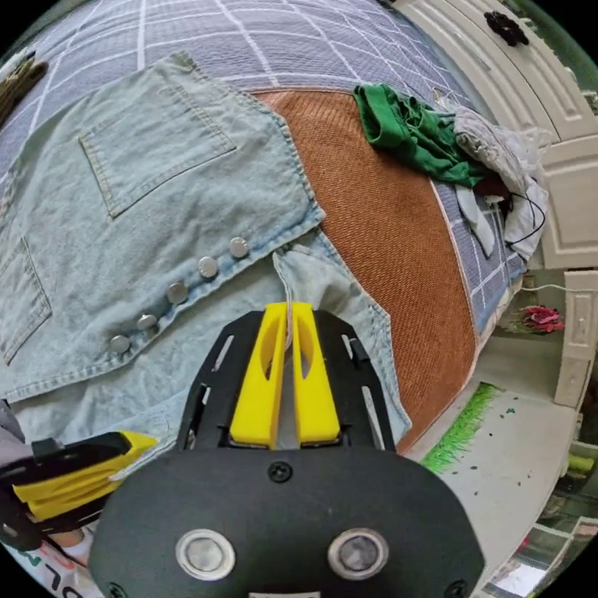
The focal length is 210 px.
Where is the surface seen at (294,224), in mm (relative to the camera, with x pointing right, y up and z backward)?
(-6, 96, -267)

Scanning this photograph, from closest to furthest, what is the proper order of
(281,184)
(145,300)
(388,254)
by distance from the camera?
(145,300) < (281,184) < (388,254)

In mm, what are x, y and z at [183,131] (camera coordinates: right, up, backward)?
(-148, 219, -204)

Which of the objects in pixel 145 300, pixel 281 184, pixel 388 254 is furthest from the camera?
pixel 388 254

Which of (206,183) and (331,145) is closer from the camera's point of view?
(206,183)

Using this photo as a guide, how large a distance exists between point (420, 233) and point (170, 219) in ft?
1.39

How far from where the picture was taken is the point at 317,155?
0.979 ft

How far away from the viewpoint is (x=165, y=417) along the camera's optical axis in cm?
19.1

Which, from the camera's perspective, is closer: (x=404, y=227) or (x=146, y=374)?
(x=146, y=374)

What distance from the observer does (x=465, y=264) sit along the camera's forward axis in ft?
1.46

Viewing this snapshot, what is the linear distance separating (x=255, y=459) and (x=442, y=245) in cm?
50.8

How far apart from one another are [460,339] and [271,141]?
1.835 ft

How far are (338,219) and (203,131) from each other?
22.7cm

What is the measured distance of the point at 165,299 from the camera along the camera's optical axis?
0.670ft

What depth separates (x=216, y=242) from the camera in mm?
228

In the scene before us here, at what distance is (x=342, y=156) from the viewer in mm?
309

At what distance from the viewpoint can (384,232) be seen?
337mm

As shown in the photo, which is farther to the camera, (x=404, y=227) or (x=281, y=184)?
(x=404, y=227)

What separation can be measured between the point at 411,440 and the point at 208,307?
1.562ft

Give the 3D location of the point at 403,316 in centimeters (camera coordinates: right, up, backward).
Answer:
(18.6, -3.1, -35.5)

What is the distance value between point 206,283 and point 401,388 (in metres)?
0.37

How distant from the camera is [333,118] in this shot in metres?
0.30

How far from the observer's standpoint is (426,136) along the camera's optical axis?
0.35m
